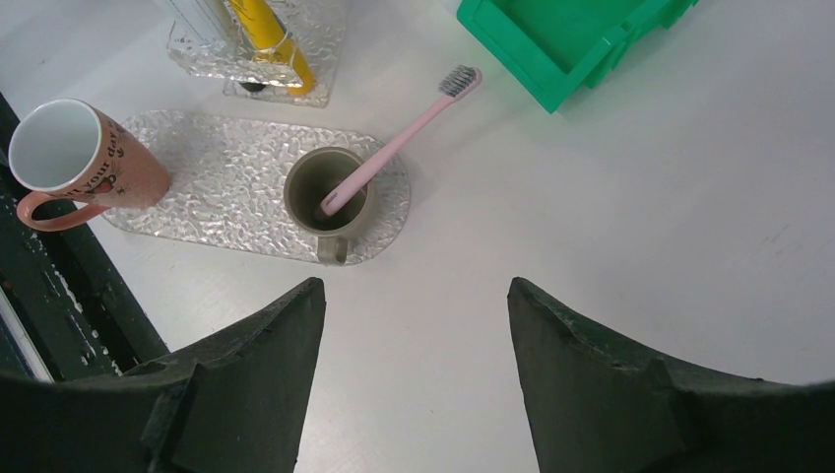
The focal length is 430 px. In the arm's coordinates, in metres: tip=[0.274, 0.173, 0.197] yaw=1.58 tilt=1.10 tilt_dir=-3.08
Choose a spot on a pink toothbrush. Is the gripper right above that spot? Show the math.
Pink toothbrush: pixel (462, 81)
Spot straight below the gripper: (442, 306)
Gap right in the image ~ 0.018 m
Gap up in the image ~ 0.114 m
Image right, in the arm's axes = (cos(yaw), sin(yaw)) = (cos(1.58), sin(1.58)) = (-0.009, 1.000)
Image up, in the arm's axes = (-sin(yaw), cos(yaw)) = (-1.000, -0.009)
Move = gap right * image right + gap up * image up = 0.018 * (-0.009, 1.000) + 0.114 * (-1.000, -0.009) = (-0.114, 0.017) m
New position = tip + move = (0.274, 0.173) + (-0.114, 0.017) = (0.160, 0.190) m
Distance to move = sqrt((-0.114)**2 + 0.017**2) = 0.115 m
Lined up (within 0.02 m)? 0.115 >= 0.02, so no
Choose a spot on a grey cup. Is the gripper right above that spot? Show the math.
Grey cup: pixel (329, 163)
Spot straight below the gripper: (442, 306)
Gap right in the image ~ -0.082 m
Gap up in the image ~ 0.105 m
Image right, in the arm's axes = (cos(yaw), sin(yaw)) = (cos(1.58), sin(1.58)) = (-0.009, 1.000)
Image up, in the arm's axes = (-sin(yaw), cos(yaw)) = (-1.000, -0.009)
Move = gap right * image right + gap up * image up = -0.082 * (-0.009, 1.000) + 0.105 * (-1.000, -0.009) = (-0.104, -0.083) m
New position = tip + move = (0.274, 0.173) + (-0.104, -0.083) = (0.170, 0.090) m
Distance to move = sqrt((-0.104)**2 + (-0.083)**2) = 0.133 m
Lined up (within 0.02 m)? 0.133 >= 0.02, so no
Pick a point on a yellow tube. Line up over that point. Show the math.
Yellow tube: pixel (274, 43)
Spot straight below the gripper: (442, 306)
Gap right in the image ~ -0.118 m
Gap up in the image ~ 0.187 m
Image right, in the arm's axes = (cos(yaw), sin(yaw)) = (cos(1.58), sin(1.58)) = (-0.009, 1.000)
Image up, in the arm's axes = (-sin(yaw), cos(yaw)) = (-1.000, -0.009)
Move = gap right * image right + gap up * image up = -0.118 * (-0.009, 1.000) + 0.187 * (-1.000, -0.009) = (-0.186, -0.120) m
New position = tip + move = (0.274, 0.173) + (-0.186, -0.120) = (0.088, 0.053) m
Distance to move = sqrt((-0.186)**2 + (-0.120)**2) = 0.221 m
Lined up before moving (within 0.02 m)? 0.221 >= 0.02, so no
